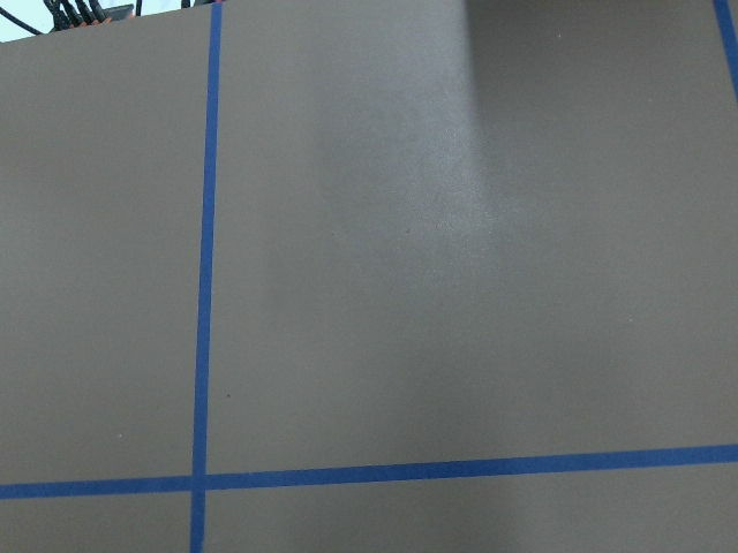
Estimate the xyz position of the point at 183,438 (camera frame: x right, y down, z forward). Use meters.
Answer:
(-0.131, 0.116, 0.376)

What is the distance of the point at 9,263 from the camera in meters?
0.44

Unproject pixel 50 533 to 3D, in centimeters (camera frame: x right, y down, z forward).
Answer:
(-22.5, 18.3, 37.4)

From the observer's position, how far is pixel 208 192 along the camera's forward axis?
1.394 feet

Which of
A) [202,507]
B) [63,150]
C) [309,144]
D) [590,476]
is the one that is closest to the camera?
[590,476]

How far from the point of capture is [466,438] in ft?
1.14

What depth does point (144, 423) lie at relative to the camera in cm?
38.4

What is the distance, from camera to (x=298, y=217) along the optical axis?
407 millimetres

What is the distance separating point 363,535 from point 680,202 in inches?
12.13

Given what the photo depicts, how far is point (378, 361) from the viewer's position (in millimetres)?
369

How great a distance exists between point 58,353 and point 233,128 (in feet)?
0.73

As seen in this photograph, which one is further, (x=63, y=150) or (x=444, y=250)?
(x=63, y=150)

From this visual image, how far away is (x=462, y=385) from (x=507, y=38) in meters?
0.27

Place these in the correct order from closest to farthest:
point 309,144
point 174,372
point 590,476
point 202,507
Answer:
1. point 590,476
2. point 202,507
3. point 174,372
4. point 309,144

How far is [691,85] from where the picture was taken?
385mm

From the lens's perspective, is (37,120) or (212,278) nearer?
(212,278)

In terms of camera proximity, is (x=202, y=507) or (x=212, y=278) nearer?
(x=202, y=507)

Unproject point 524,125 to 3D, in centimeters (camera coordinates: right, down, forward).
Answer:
(11.6, -11.2, 39.8)

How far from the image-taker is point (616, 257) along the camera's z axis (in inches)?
14.24

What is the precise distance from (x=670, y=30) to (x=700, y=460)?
30.8cm

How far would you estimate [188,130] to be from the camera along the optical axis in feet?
1.46

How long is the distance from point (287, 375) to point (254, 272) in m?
0.08

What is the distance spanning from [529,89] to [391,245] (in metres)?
0.16
